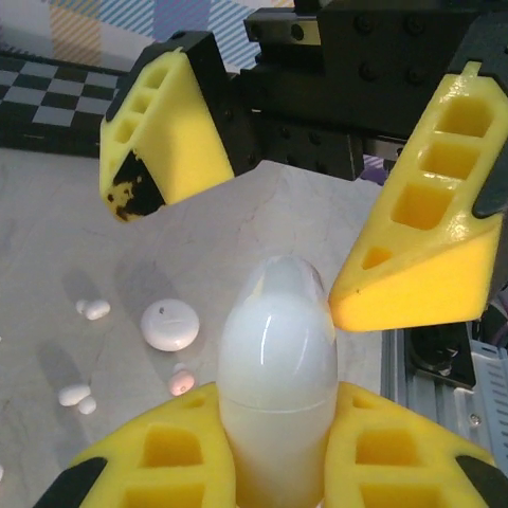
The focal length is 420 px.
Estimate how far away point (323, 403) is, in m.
0.07
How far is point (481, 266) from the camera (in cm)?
8.5
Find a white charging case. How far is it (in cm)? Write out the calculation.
Location: (170, 325)
Edge pixels: (141, 325), (198, 325)
Size in pixels = 198 - 141 = 57 px
True size ≈ 4.7 cm
Distance = focal length · true size / size in pixels = 420 · 4.7 / 57 = 34.6 cm
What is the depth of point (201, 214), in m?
0.49
